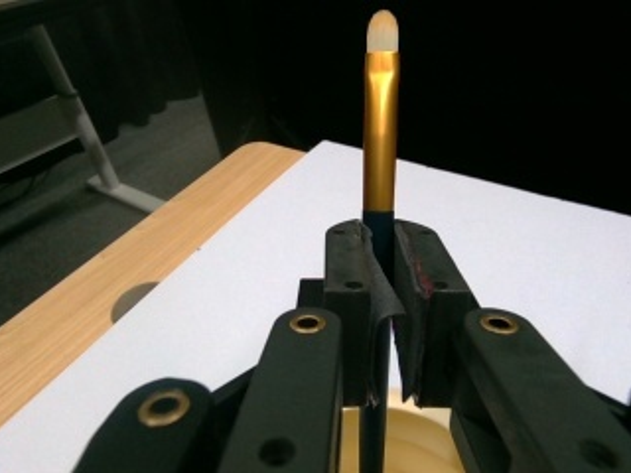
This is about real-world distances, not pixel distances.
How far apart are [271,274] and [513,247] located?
0.19m

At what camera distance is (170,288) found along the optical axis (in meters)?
0.32

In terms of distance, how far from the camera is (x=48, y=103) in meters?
1.44

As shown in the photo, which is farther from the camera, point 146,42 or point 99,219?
point 146,42

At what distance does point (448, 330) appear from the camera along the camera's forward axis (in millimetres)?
76

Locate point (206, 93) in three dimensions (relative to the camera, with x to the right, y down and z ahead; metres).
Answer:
(-0.345, -0.453, 1.370)

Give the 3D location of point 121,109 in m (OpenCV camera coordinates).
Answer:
(-0.903, -0.593, 2.032)

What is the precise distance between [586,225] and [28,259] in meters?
1.61

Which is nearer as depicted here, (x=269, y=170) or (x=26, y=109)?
(x=269, y=170)

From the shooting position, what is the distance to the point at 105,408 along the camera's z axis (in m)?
0.26

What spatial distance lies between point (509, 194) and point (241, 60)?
3.147 ft

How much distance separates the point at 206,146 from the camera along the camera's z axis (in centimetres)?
195.3

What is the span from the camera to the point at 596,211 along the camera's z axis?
35.0 centimetres

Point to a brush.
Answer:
[381, 127]

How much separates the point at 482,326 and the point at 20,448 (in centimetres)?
27.6

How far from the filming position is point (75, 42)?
175.3 cm

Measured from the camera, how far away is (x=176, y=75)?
222.1 cm

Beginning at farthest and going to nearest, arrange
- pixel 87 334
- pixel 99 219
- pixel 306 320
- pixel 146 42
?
pixel 146 42, pixel 99 219, pixel 87 334, pixel 306 320
